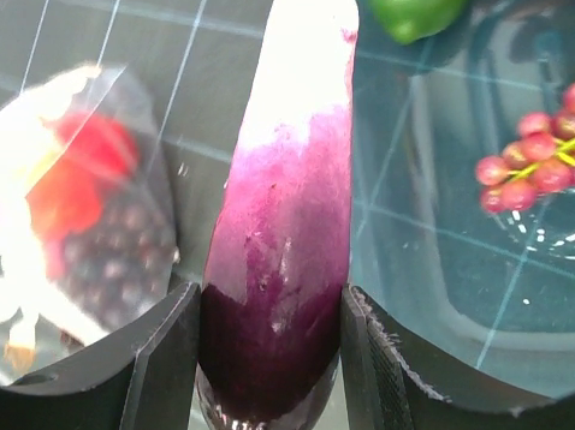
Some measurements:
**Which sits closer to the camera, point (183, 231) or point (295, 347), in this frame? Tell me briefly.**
The closer one is point (295, 347).

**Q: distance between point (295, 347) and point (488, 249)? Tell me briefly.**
roughly 23.7cm

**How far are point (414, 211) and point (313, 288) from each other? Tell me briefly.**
Somewhere around 22.9cm.

